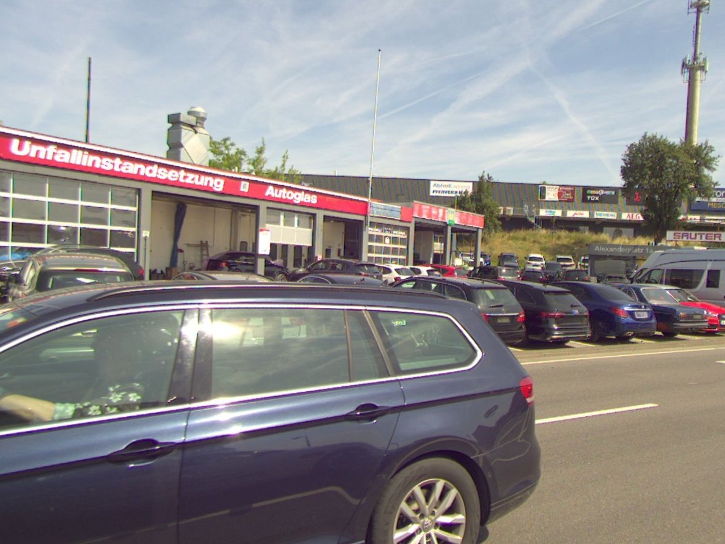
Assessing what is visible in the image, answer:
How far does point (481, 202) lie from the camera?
247 ft

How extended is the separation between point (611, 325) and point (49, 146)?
1673cm

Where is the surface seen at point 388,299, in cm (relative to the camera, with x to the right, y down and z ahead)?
(13, 13, 303)

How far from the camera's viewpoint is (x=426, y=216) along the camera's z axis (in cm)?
3725

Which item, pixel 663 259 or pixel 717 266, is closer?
pixel 717 266

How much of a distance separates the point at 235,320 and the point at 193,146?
37.9 metres

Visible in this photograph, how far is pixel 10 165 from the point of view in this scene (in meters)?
17.6

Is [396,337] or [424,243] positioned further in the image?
[424,243]

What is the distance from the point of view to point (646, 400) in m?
7.53

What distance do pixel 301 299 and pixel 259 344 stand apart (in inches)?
33.4

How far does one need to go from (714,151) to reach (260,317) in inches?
3021

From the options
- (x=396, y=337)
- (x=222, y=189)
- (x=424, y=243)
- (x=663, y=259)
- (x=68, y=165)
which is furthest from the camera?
(x=424, y=243)

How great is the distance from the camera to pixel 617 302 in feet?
48.8

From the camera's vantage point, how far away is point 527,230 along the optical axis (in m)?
78.3

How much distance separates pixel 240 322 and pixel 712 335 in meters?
16.6

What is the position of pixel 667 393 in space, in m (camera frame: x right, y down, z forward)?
(4.07, 1.57, 8.05)

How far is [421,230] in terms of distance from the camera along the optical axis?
45628 mm

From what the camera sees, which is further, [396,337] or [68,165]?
[68,165]

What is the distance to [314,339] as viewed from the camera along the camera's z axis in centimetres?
297

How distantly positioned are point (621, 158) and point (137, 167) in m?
60.5

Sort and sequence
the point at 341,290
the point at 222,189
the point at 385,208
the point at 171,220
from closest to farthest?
the point at 341,290 → the point at 222,189 → the point at 171,220 → the point at 385,208

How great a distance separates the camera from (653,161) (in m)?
65.1

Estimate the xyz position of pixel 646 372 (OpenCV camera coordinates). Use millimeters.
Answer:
(4660, 1586, 9896)
